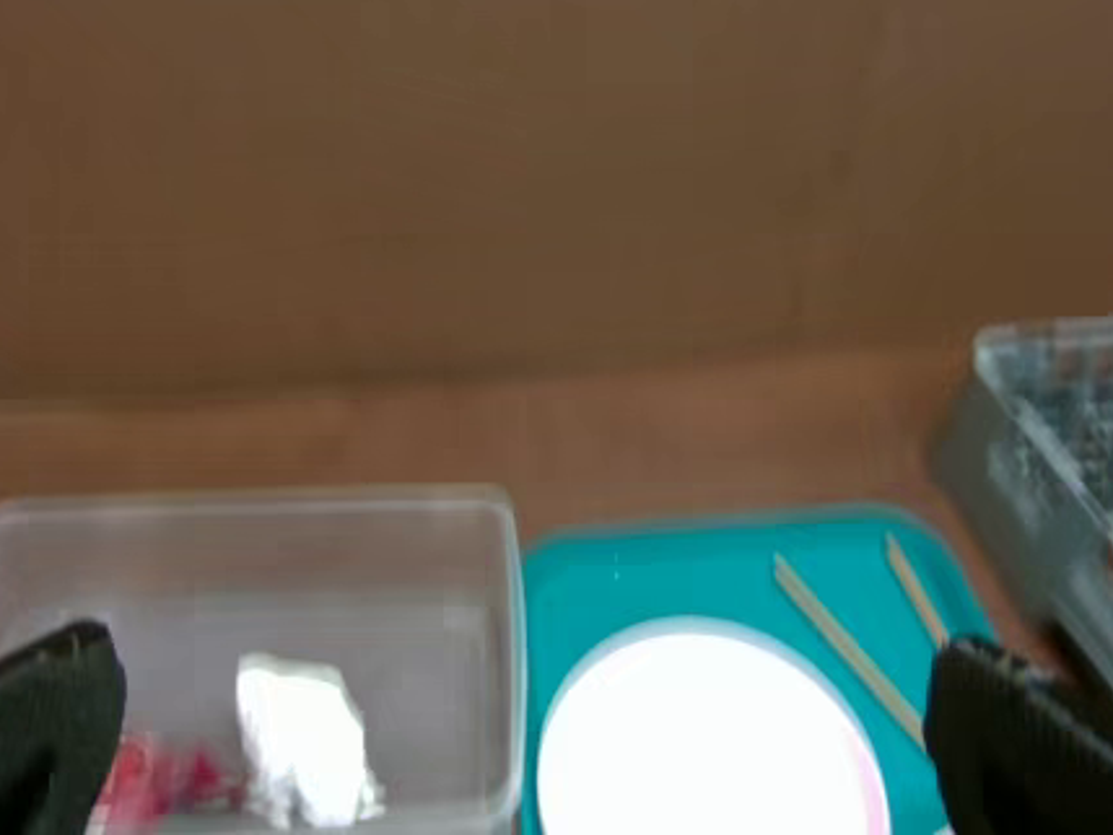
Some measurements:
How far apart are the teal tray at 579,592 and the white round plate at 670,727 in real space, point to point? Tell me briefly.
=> Approximately 10.8cm.
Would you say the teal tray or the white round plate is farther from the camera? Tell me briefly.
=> I'd go with the teal tray.
